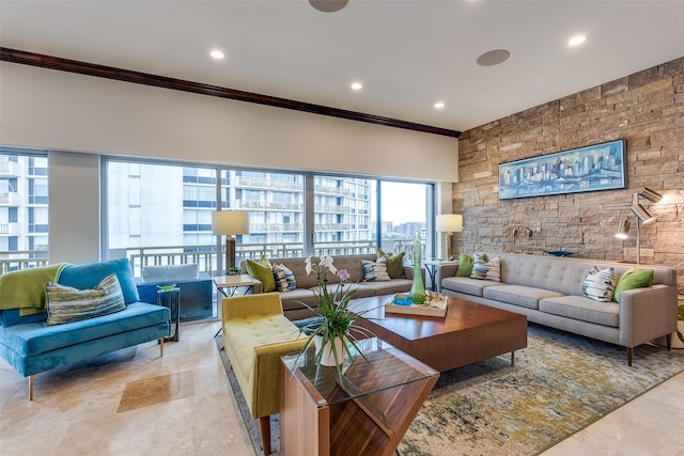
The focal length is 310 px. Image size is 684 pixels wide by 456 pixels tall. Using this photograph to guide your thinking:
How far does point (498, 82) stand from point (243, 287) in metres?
3.90

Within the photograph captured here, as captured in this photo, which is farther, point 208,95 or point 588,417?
point 208,95

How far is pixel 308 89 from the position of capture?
3887mm

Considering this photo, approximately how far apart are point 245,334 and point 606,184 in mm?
4288

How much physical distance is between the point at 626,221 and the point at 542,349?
70.3 inches

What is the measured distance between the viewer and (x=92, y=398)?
2.21 meters

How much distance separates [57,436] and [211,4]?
10.0ft

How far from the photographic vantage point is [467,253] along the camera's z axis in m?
5.57

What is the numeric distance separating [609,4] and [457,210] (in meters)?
3.63

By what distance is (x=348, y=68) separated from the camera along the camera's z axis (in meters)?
3.38

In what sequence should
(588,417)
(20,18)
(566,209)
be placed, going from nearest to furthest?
(588,417)
(20,18)
(566,209)

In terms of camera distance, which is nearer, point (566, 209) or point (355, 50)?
point (355, 50)

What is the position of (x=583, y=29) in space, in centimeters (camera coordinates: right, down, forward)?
(207, -171, 269)

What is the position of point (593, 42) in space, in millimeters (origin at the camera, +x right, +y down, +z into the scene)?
(2315, -1711, 2871)

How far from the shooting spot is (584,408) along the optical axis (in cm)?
206

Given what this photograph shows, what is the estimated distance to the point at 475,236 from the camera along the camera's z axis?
5402 millimetres

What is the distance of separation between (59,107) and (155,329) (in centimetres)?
251

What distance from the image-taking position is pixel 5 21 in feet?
8.48

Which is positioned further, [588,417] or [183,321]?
[183,321]

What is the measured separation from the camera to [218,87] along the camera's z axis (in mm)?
3822

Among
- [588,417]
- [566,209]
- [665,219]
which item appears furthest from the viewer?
[566,209]

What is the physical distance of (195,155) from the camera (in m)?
3.77

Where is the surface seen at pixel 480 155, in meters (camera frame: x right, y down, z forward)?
(2.35, -1.23, 5.30)
